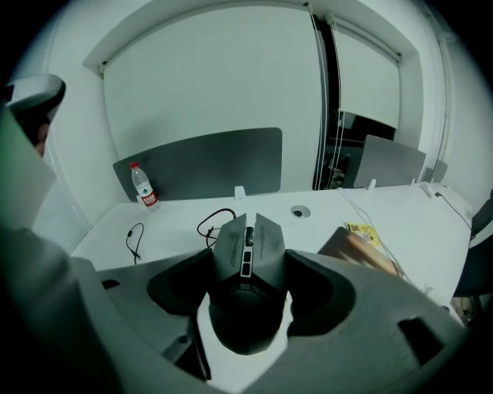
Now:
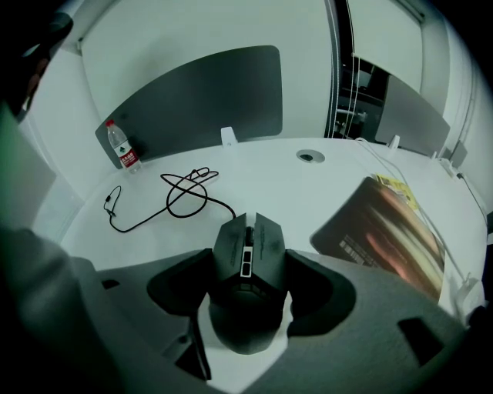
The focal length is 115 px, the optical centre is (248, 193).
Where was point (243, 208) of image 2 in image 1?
hidden
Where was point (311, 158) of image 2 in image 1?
[301, 213]
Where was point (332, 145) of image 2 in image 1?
[318, 197]
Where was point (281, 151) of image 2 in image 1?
[279, 207]
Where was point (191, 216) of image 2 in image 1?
hidden
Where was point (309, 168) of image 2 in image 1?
[299, 223]
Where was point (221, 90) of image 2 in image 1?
[236, 159]
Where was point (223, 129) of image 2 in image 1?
[236, 187]
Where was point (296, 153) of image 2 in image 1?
[291, 209]
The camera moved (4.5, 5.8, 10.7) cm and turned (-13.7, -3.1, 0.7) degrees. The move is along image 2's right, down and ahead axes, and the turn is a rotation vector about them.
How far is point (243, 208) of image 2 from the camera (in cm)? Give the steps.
Same point in image 1: hidden, so can't triangulate
Depth by eye ≈ 16.7 cm
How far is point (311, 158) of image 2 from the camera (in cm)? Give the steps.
Same point in image 1: (301, 213)
Lens distortion: too large to triangulate
Depth by eye ≈ 23.5 cm
